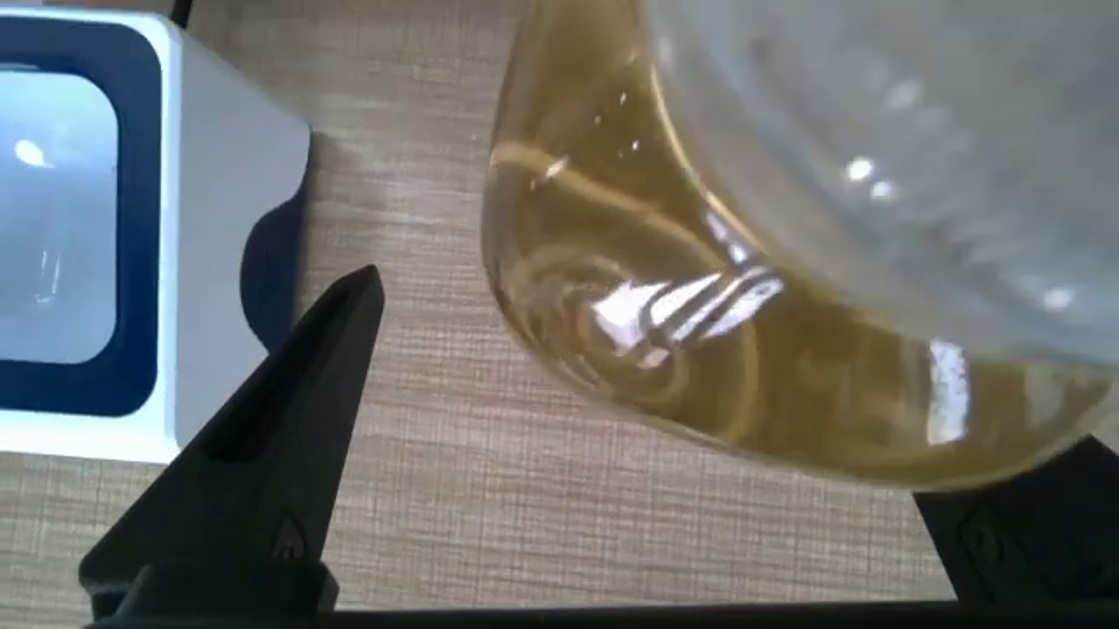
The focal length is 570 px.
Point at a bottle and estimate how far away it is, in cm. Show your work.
Pixel: (632, 208)
Endpoints: (600, 396), (875, 161)
Span in pixels = √((875 - 600)² + (396 - 161)²) = 362 px
Actual span ≈ 11.1 cm
Depth = focal length × actual span / span in pixels = 570 × 11.1 / 362 = 17.5 cm
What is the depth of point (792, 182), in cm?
17.4
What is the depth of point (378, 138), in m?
0.187
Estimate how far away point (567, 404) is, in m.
0.178
